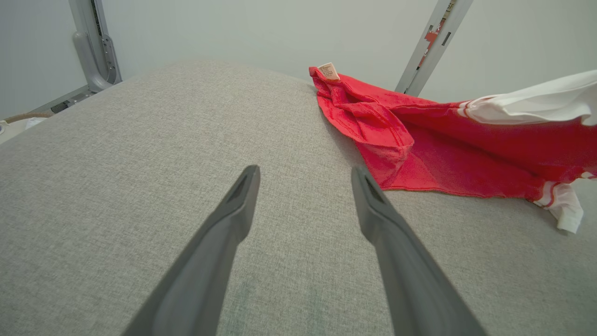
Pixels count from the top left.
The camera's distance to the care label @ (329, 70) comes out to 35.5 centimeters.
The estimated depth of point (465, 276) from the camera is 18.6 centimeters.
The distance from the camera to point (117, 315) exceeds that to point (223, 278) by 6.1 centimeters.
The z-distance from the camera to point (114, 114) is 25.2 centimeters.
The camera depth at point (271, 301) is 15.0 centimeters.
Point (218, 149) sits 23.5 centimeters from the camera.
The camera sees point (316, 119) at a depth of 31.5 centimeters.
